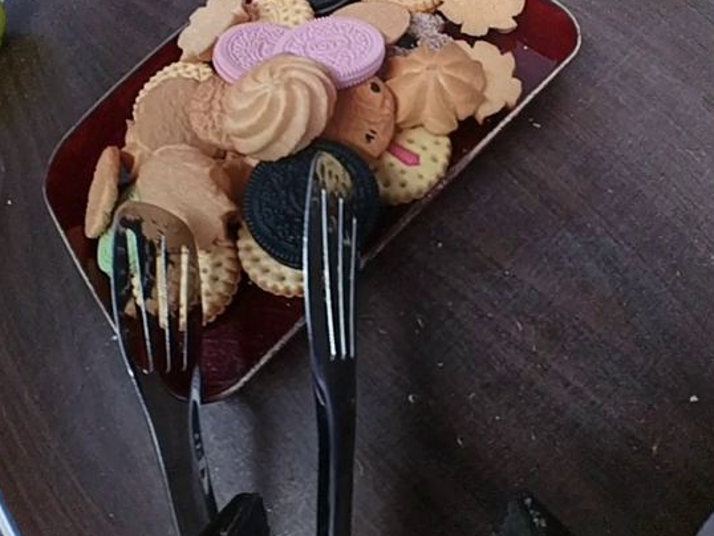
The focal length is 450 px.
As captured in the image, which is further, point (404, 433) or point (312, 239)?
point (404, 433)

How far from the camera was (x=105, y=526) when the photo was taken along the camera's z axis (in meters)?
0.151

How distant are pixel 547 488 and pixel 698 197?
0.454ft

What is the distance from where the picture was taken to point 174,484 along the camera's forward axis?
0.381 feet

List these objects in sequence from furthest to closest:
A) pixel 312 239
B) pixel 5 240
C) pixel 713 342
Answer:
pixel 5 240 > pixel 713 342 > pixel 312 239

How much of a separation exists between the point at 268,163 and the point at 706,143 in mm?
196

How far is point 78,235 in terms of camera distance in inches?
7.26

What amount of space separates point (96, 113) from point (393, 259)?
0.562 ft

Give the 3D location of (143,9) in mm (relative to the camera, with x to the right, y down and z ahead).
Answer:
(-149, -178, 253)

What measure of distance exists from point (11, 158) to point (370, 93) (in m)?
0.245

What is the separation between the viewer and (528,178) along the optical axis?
0.558 ft

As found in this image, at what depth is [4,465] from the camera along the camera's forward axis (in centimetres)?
16.7

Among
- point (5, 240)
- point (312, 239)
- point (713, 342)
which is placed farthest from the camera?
point (5, 240)

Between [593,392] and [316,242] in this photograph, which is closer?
[316,242]

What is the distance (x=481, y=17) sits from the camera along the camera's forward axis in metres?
0.184

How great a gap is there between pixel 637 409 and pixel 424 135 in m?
0.132

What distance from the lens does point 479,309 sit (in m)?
0.157

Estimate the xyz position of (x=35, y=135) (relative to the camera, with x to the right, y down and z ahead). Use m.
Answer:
(-0.209, -0.086, 0.233)

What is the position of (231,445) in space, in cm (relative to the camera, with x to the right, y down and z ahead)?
(-4.7, 6.6, 15.5)

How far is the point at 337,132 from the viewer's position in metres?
0.161

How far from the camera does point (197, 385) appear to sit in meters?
0.141

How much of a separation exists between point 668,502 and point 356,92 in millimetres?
194

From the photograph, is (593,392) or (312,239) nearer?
(312,239)
